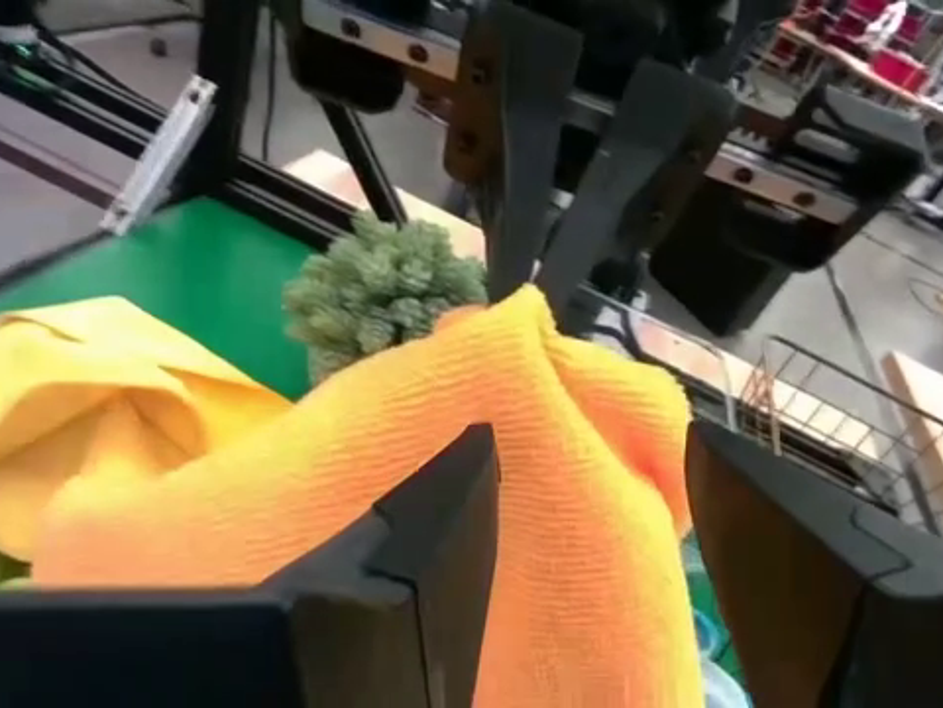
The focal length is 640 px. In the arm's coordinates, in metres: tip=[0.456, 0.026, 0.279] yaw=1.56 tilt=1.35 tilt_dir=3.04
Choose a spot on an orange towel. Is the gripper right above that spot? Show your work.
Orange towel: at (549, 494)
Spot straight below the gripper: (510, 579)
Gap right in the image: about 0.001 m
Gap up in the image: about 0.010 m
Image right, in the arm's axes = (cos(yaw), sin(yaw)) = (cos(1.56), sin(1.56)) = (0.011, 1.000)
Image up, in the arm's axes = (-sin(yaw), cos(yaw)) = (-1.000, 0.011)
Move = gap right * image right + gap up * image up = 0.001 * (0.011, 1.000) + 0.010 * (-1.000, 0.011) = (-0.010, 0.001) m
Goal = tip + move = (0.456, 0.026) + (-0.010, 0.001) = (0.446, 0.027) m
Length of the move = sqrt((-0.010)^2 + 0.001^2) = 0.010 m
Lined up (within 0.02 m)? 0.010 < 0.02, so yes
